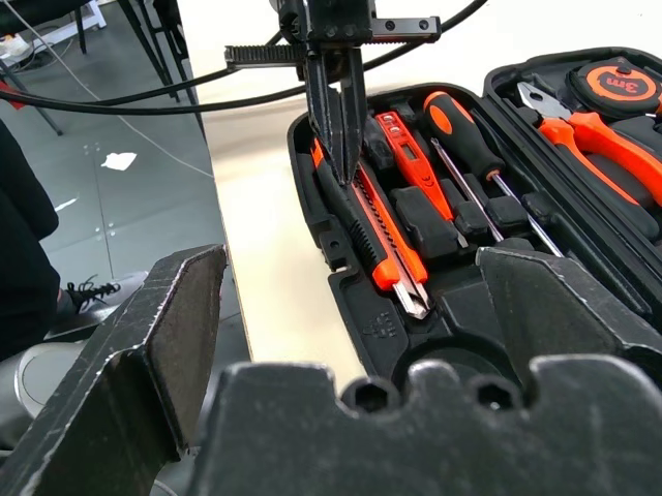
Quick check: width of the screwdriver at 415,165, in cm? Roughly 1.8 centimeters.
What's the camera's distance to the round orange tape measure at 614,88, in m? Around 0.283 meters.
